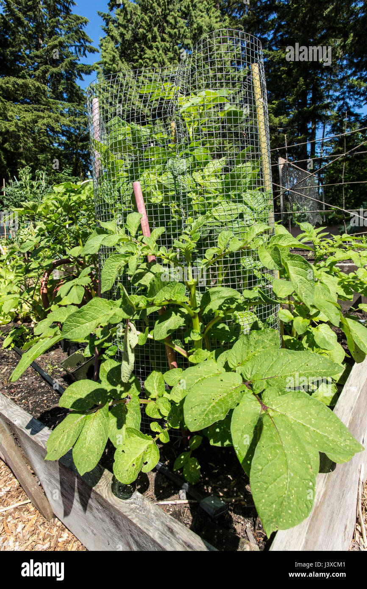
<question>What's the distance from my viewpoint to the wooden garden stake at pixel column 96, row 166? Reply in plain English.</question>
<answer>From where the picture was taken, the wooden garden stake at pixel column 96, row 166 is about 43.7 in away.</answer>
